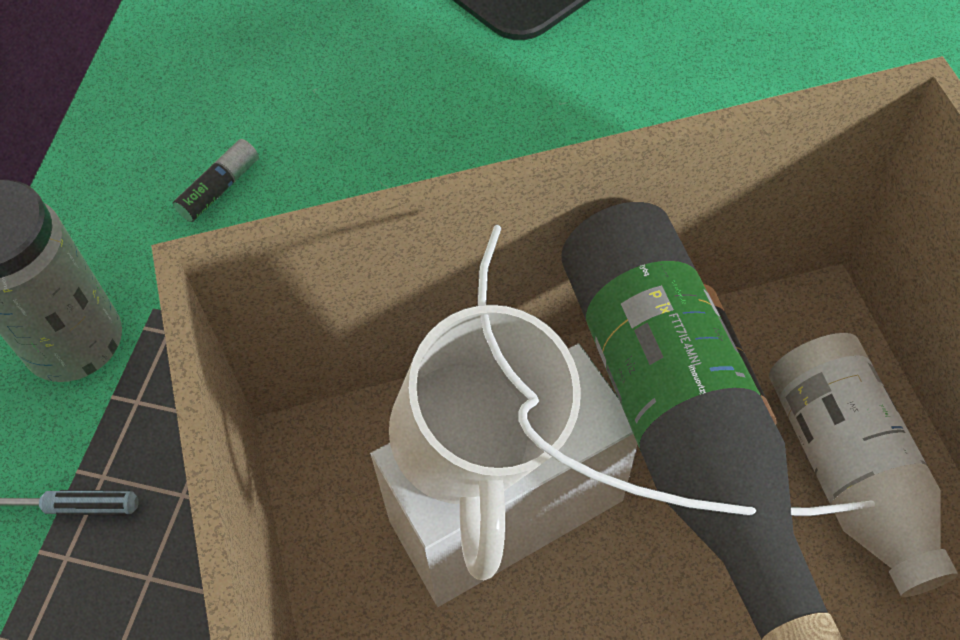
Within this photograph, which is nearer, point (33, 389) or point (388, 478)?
point (388, 478)

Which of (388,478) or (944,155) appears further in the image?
(944,155)

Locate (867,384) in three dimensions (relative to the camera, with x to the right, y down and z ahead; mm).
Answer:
(208, 35, 566)

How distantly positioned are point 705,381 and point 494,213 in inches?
5.27

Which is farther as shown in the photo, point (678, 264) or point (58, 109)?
point (58, 109)

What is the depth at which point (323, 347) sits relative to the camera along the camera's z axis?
0.579m

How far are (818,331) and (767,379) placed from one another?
48mm

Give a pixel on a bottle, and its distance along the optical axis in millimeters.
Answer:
(694,409), 455 millimeters

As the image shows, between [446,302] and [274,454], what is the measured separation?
138mm

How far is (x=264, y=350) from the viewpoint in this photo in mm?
564

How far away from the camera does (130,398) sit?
2.080 ft

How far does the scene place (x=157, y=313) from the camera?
0.665 m

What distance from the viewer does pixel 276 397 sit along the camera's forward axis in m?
0.610

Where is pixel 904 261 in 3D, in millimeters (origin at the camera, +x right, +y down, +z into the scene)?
(240, -33, 595)

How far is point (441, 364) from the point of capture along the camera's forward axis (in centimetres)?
49.3

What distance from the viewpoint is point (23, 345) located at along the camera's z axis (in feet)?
1.961

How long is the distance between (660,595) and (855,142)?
0.262 metres

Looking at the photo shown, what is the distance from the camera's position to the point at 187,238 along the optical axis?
1.590 feet
